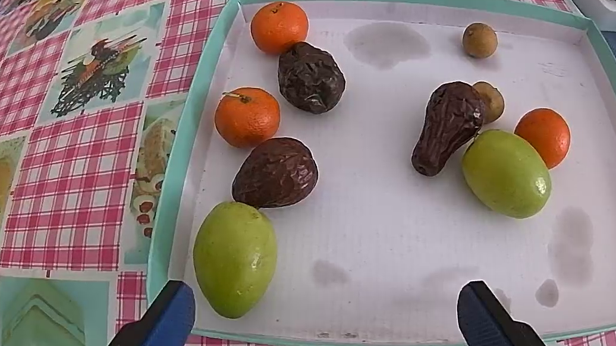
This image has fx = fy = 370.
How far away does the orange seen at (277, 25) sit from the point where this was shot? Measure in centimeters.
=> The camera is 22.0cm from the orange seen at (277, 25).
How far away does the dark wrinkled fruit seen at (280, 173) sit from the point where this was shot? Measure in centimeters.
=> The camera is 17.4cm from the dark wrinkled fruit seen at (280, 173).
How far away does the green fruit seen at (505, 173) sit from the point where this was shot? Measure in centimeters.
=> The camera is 16.2cm from the green fruit seen at (505, 173).
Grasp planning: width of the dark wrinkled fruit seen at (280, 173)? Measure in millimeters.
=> Looks like 42mm.
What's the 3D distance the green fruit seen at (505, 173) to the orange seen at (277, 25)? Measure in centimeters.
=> ~16.4cm
